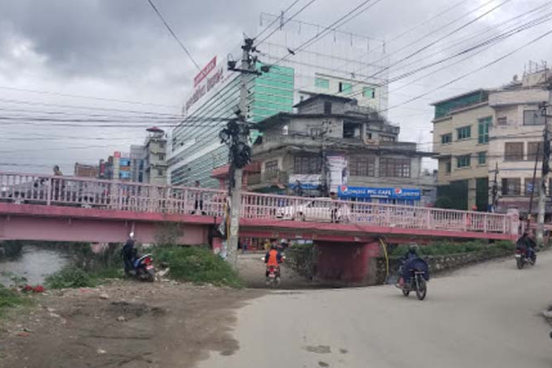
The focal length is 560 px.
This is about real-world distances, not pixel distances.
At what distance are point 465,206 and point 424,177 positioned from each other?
4.38 meters

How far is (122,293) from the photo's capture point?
13.0 metres

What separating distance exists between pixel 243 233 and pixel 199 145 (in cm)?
4315

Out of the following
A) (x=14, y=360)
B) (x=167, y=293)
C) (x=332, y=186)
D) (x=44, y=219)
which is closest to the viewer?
(x=14, y=360)

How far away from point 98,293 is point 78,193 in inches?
239

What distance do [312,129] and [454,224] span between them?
69.4ft

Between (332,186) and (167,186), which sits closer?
(167,186)

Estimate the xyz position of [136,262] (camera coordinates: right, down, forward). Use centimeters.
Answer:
(-391, 220, 1559)

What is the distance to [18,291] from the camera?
12.0m

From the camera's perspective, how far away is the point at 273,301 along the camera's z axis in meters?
13.2

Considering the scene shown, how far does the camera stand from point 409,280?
1379cm

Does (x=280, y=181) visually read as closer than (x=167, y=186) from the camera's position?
No

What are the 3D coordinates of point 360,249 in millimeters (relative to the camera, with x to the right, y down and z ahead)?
(3849, 3008, 25300)

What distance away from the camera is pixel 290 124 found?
46.3 m

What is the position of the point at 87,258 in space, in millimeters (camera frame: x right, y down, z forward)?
(-12285, 4814, 36094)

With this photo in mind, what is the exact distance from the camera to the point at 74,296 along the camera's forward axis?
12.1 metres

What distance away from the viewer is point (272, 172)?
151ft

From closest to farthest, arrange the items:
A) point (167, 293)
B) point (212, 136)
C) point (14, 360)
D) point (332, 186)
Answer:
point (14, 360) < point (167, 293) < point (332, 186) < point (212, 136)

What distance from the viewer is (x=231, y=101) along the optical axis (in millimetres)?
45242

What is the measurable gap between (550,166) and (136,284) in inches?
1509

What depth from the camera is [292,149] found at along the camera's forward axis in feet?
142

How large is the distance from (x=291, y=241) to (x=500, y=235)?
12490mm

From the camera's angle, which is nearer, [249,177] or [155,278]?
[155,278]
